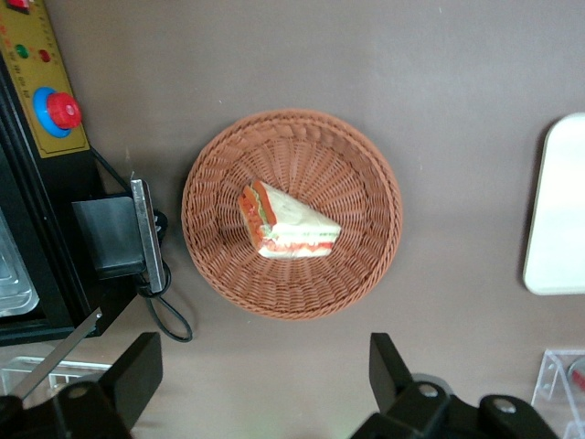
Prompt: In standard image coordinates, is the x value of the red button at [57, 112] less than half the image width?
Response: yes

Prompt: If a detector's box slid from the red button at [57, 112] onto the sandwich by mistake, did it slide right or left?
Response: right

Prompt: If someone accidentally deleted half the image and the part of the black box at [114, 236] survived, which half went, right or left?
Response: right

Prompt: Would the sandwich have a smaller row number than the red button at [57, 112] in an image array where row 0 is the top?
Response: no

